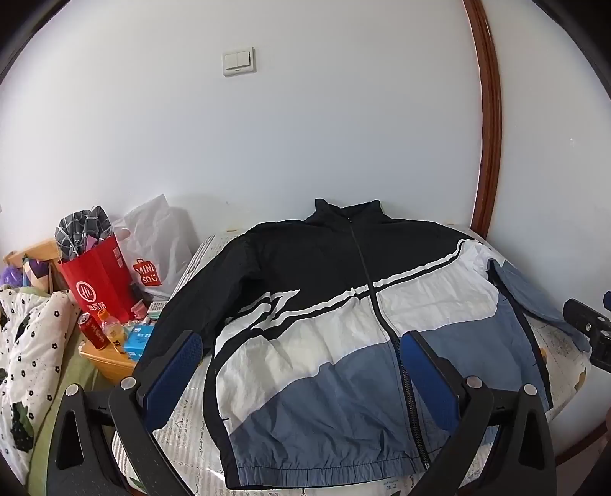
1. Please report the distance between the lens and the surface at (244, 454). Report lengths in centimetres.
15.2 centimetres
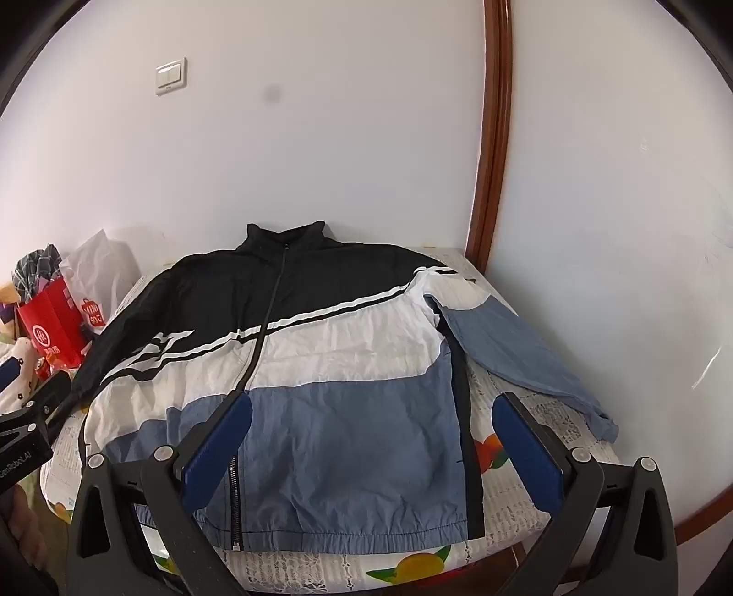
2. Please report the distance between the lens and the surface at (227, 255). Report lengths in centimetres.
57.3 centimetres
